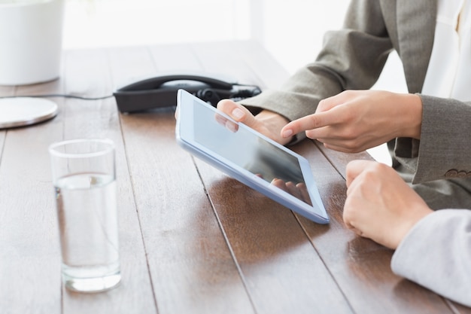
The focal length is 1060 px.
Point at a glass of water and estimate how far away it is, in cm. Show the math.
Location: (86, 213)
Edges: (80, 139), (92, 291)
Apparent span = √((92 - 80)² + (291 - 139)²) = 152 px
Physical span ≈ 15.3 cm
Depth = focal length · physical span / apparent span = 1060 · 15.3 / 152 = 106.7 cm
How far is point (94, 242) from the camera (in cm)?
106.4
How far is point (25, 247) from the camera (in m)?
1.18
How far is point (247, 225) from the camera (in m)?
1.21
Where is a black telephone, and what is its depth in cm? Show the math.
Location: (170, 87)
Edges: (114, 96), (259, 87)
Apparent span = √((259 - 114)² + (96 - 87)²) = 145 px
Physical span ≈ 23.1 cm
Depth = focal length · physical span / apparent span = 1060 · 23.1 / 145 = 168.9 cm
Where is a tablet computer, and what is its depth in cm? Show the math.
Location: (247, 156)
Edges: (177, 109), (327, 216)
Apparent span = √((327 - 177)² + (216 - 109)²) = 184 px
Physical span ≈ 21.8 cm
Depth = focal length · physical span / apparent span = 1060 · 21.8 / 184 = 125.6 cm
